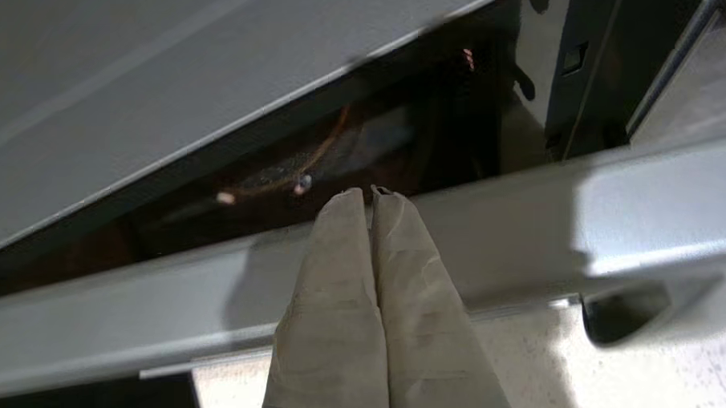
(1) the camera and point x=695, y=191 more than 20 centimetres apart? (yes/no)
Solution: no
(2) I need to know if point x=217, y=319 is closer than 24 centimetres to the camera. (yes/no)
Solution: yes
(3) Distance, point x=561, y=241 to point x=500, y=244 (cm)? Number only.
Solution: 1.4
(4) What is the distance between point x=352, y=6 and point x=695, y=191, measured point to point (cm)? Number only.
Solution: 9.5
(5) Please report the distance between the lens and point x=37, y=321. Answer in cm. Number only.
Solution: 16.5
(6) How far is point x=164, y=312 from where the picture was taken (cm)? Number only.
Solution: 14.7
